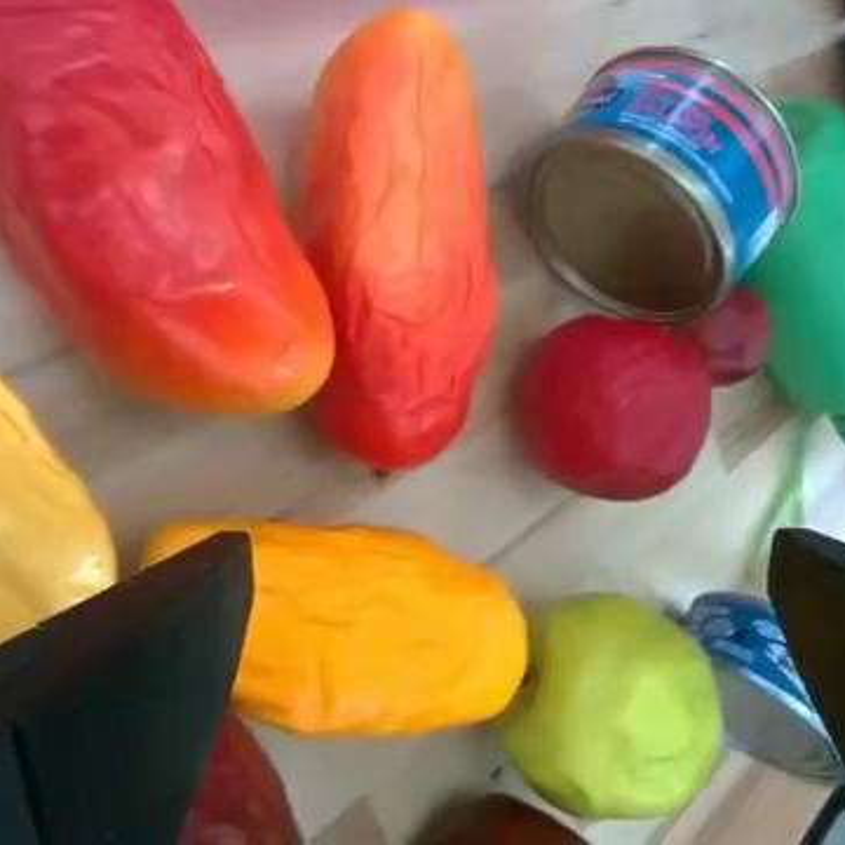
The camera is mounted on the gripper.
Operator: Set the gripper width for the red tomato: how wide is it?
Robot: ~6.8 cm
Operator: Out of the long red pepper and the green apple, which one is the farther away?
Robot: the green apple
Operator: Find the depth of the red tomato.
Robot: ~24.3 cm
